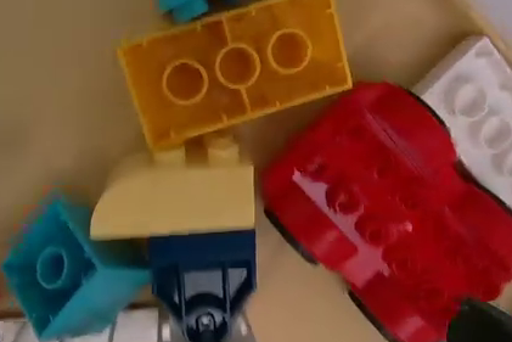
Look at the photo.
Q1. How far should the hand move laterally to line up with the wood tray at (x=39, y=37)?
A) 2.3 inches to the left B) 2.3 inches to the right
A1. A)

Q2. need to line the fingers up with the red car at (x=390, y=207), which way, left or right?
A) right B) left
A2. A)

Q3. How far away from the fingertips is the orange block at (x=235, y=61)?
A) 1.8 inches B) 3.1 inches
A3. B)

Q4. How far ahead along the tool axis is the red car at (x=390, y=207) from the TCP?
A) 2.5 inches B) 0.9 inches C) 1.5 inches
A4. A)

Q5. What distance along the pointing axis separates the jaws from the wood tray at (x=39, y=37)?
A) 3.4 inches B) 5.4 inches
A5. A)

